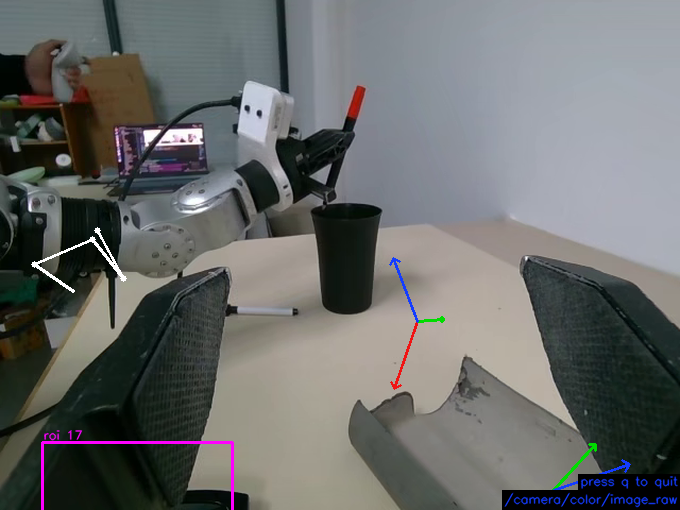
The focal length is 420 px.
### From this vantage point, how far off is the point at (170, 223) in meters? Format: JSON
{"result_m": 0.343}

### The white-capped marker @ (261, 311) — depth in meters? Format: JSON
{"result_m": 0.479}

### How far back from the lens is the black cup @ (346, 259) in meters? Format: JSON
{"result_m": 0.457}

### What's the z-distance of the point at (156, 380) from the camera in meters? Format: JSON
{"result_m": 0.062}

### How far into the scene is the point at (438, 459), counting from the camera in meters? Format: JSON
{"result_m": 0.275}

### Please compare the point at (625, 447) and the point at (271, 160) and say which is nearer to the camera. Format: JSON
{"result": "point at (625, 447)"}

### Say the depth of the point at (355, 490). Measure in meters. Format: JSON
{"result_m": 0.257}

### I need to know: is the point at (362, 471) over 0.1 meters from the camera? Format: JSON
{"result": true}

